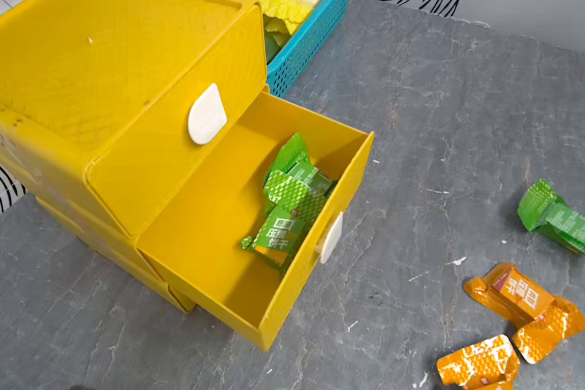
Explaining to a person looking back at the camera: is the green cookie packet at (549,217) on their right or left relative to the top white tab handle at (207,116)?

left

An arm moving in from the image's left side grabs the first object it reaches horizontally. Which is it, the green cookie packet at (549,217) or the top white tab handle?

the top white tab handle

A caption banner slides in from one edge of the photo. From which edge, bottom or top, must it come to cover the top white tab handle before the green cookie packet at (549,217)?

top

